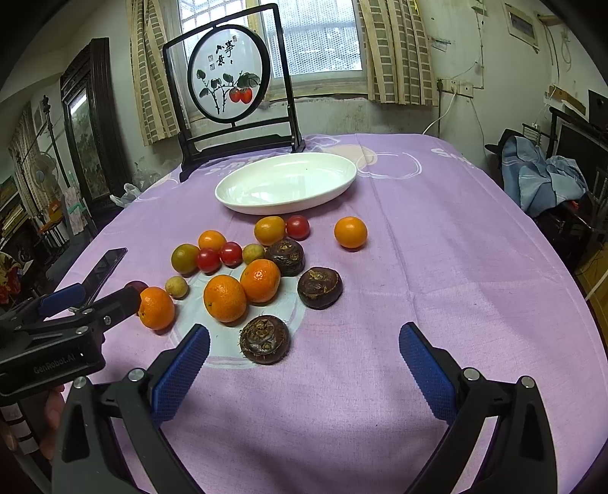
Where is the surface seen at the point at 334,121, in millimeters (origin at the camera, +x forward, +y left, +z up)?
(1057, -149, 713)

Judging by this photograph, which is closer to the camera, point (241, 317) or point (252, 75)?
point (241, 317)

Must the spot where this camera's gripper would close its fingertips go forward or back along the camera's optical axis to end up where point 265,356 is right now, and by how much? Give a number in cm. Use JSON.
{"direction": "forward", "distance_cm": 4.0}

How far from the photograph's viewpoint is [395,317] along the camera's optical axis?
0.635 feet

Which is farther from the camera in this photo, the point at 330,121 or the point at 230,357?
the point at 330,121

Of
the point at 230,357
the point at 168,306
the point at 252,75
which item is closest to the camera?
the point at 230,357

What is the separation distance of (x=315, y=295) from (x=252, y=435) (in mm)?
130

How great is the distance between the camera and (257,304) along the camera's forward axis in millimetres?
227

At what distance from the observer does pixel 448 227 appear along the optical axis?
10.77 inches

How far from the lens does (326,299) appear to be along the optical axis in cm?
20.7

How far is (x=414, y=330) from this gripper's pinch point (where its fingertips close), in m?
0.059

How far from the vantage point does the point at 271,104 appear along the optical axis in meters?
1.020

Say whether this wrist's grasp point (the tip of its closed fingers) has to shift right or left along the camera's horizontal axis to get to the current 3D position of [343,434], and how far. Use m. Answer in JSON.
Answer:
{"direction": "right", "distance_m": 0.025}

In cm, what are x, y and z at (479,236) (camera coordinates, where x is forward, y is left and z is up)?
(25.0, -23.5, 3.1)

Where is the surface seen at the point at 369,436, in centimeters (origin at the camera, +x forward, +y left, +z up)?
(12.1, -4.4, -12.0)

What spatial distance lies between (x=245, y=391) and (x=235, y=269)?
152 millimetres

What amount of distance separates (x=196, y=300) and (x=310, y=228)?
0.173m

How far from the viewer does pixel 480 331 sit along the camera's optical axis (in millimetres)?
158

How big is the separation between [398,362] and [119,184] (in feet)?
6.051

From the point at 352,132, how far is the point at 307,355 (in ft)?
3.920

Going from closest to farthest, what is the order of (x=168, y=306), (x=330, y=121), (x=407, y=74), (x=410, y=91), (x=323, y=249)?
1. (x=168, y=306)
2. (x=323, y=249)
3. (x=407, y=74)
4. (x=410, y=91)
5. (x=330, y=121)

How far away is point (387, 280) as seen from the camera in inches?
9.01

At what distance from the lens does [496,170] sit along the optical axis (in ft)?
3.210

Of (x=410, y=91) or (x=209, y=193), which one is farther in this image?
(x=410, y=91)

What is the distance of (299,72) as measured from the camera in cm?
95.9

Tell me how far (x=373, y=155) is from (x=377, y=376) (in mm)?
480

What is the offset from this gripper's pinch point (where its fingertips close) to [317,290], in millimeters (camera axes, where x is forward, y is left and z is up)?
(77, -10, 9)
